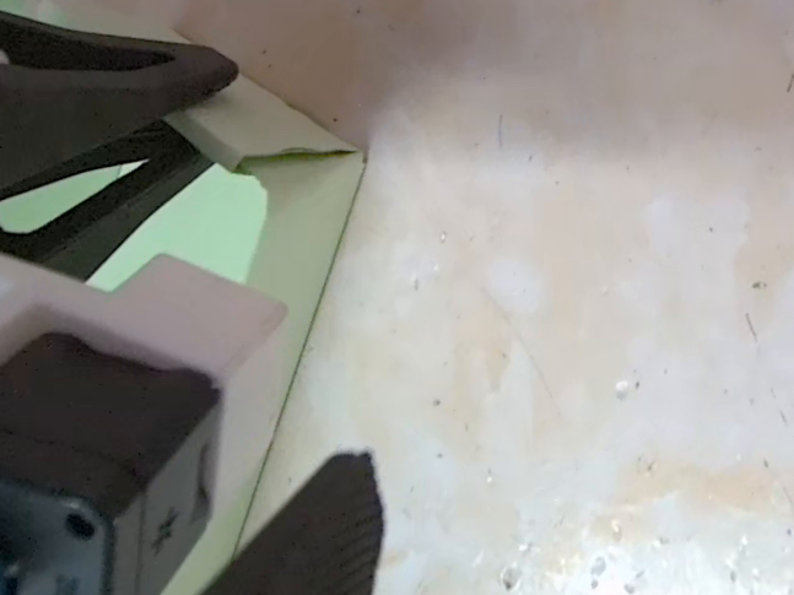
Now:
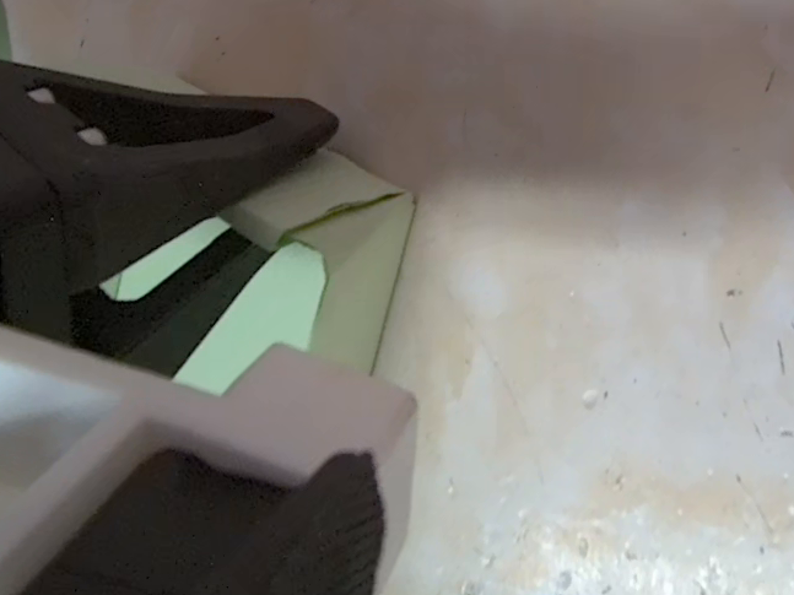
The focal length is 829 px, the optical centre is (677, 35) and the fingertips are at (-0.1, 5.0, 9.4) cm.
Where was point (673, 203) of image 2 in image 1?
[700, 201]
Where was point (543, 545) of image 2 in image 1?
[578, 531]
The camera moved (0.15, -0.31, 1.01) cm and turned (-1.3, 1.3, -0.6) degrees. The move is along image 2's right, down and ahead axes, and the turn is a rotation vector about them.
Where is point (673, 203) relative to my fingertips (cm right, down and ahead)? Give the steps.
Match in image 1: (700, 201)
Lens distortion: small
Without the rotation = (700, 201) rotated by (1.3, -1.3, 0.6) degrees = (679, 182)
Disparity in y = 182 − 203 = -21 px
Pixels from centre = 182 − 35 = 147 px
Depth = (focal length × move down − pixels from centre × move ahead) ÷ disparity = (829 × (-0.31) − 147 × 1.01) ÷ (-21) = (-256.99 − 148.47) ÷ (-21) = -405.46 ÷ (-21) = 19.3 cm
Right of the camera ≈ -0.1 cm
Down from the camera ≈ 3.7 cm
Offset = (right, down, depth) − fingertips = (-0.1, 3.7, 19.3) − (-0.1, 5.0, 9.4) = (0.0, -1.3, 9.9) cm
Would closing now pinch that exact spot? no
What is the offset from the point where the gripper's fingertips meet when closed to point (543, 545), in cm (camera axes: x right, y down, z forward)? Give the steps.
Match in image 1: (578, 531)
Lens distortion: small
Without the rotation = (578, 531) rotated by (1.3, -1.3, 0.6) degrees = (555, 506)
Disparity in y = 506 − 545 = -39 px
Pixels from centre = 506 − 35 = 471 px
Depth = (focal length × move down − pixels from centre × move ahead) ÷ disparity = (829 × (-0.31) − 471 × 1.01) ÷ (-39) = (-256.99 − 475.71) ÷ (-39) = -732.7 ÷ (-39) = 18.8 cm
Right of the camera ≈ -3.1 cm
Down from the camera ≈ 10.9 cm
Offset = (right, down, depth) − fingertips = (-3.1, 10.9, 18.8) − (-0.1, 5.0, 9.4) = (-3.0, 5.9, 9.4) cm
Would closing now pinch that exact spot? no
